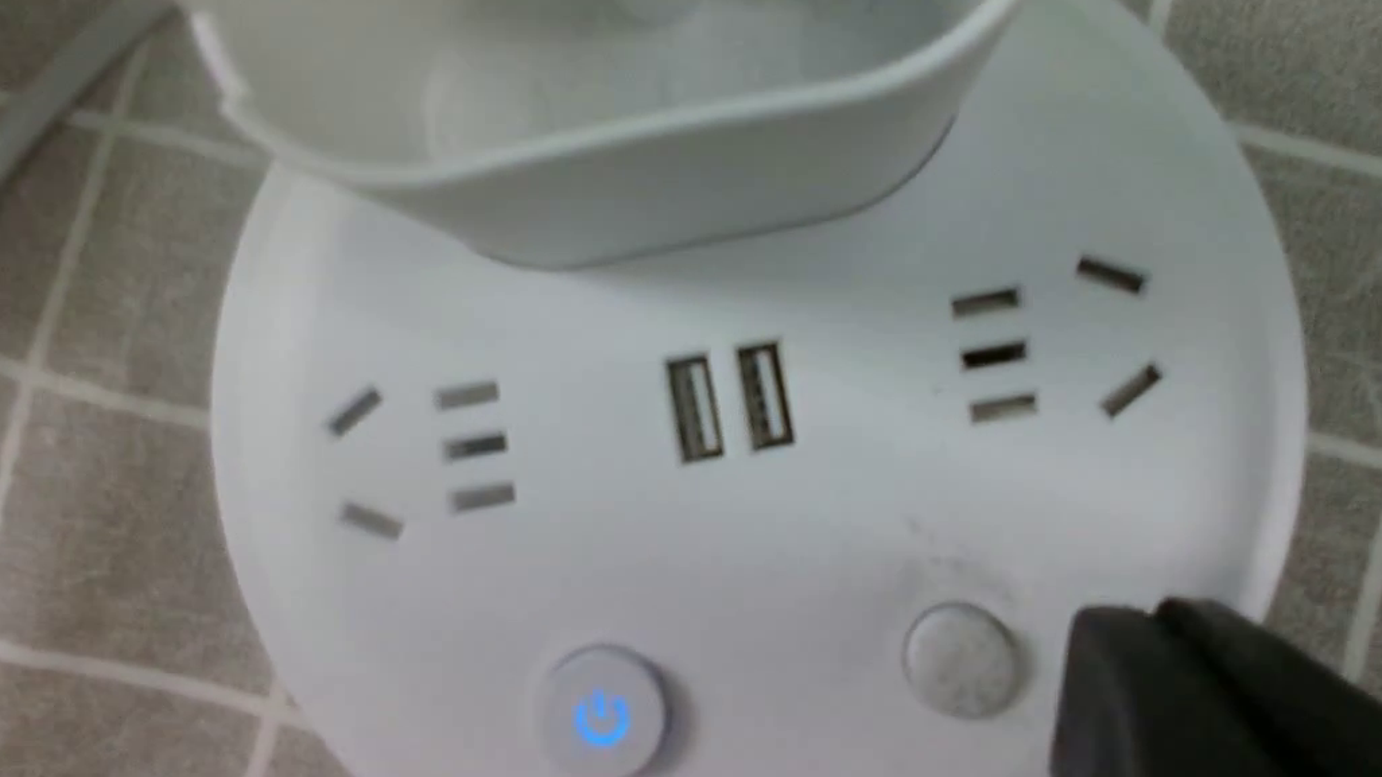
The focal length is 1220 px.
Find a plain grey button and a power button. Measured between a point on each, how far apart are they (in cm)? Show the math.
Plain grey button: at (962, 661), depth ≈ 14.1 cm
Power button: at (605, 718), depth ≈ 14.3 cm
Gap in the image plane ≈ 4.2 cm
Depth gap = 14.3 - 14.1 = 0.2 cm
Total distance = sqrt(gap in the image plane^2 + depth gap^2) = sqrt(4.2^2 + 0.2^2) = 4.2 cm
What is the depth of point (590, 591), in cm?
14.6
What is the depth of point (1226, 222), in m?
0.142
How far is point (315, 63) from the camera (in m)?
0.118
